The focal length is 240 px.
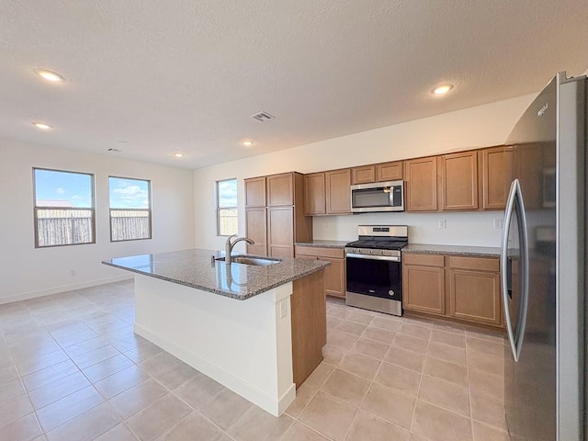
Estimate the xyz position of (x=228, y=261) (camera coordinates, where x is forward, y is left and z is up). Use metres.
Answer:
(2.35, 0.64, -0.40)

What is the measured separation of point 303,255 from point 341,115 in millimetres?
2232

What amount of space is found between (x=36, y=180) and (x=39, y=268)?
1570 mm

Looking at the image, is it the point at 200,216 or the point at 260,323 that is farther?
the point at 200,216

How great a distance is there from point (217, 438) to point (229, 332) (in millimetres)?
632

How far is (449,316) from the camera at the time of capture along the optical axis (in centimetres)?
288

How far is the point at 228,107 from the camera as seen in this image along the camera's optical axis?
2965 millimetres

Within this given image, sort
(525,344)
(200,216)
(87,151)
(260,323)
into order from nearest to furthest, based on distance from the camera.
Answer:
(525,344) < (260,323) < (87,151) < (200,216)

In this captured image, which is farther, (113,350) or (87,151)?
(87,151)

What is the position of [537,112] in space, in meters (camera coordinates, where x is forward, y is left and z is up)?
(1.00, -1.01, 0.45)

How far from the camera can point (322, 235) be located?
14.8 feet

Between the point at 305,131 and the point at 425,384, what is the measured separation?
349cm

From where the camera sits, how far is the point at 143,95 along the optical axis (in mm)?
2596

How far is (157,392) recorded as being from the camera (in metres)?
1.89

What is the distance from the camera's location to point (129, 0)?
4.84ft

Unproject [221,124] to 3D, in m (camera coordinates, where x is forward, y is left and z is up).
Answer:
(3.49, 1.04, 1.39)

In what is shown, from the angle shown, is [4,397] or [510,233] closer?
[510,233]

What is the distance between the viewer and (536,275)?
0.99m

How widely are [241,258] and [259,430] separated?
5.22 feet

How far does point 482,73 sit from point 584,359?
2605 millimetres

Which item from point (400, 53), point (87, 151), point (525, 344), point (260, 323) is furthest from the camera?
point (87, 151)

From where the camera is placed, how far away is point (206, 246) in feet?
21.6

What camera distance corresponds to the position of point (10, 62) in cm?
199
